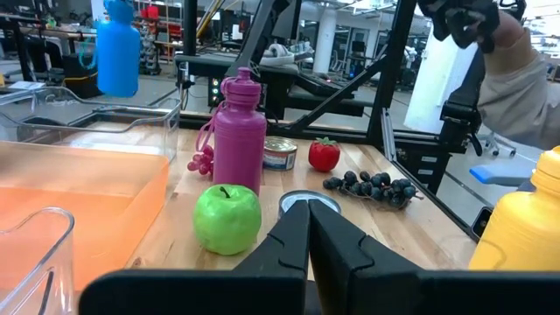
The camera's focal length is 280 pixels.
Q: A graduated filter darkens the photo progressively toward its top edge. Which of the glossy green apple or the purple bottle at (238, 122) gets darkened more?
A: the purple bottle
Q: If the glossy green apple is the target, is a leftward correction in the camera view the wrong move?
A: no
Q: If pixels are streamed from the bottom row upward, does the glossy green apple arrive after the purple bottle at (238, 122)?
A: no
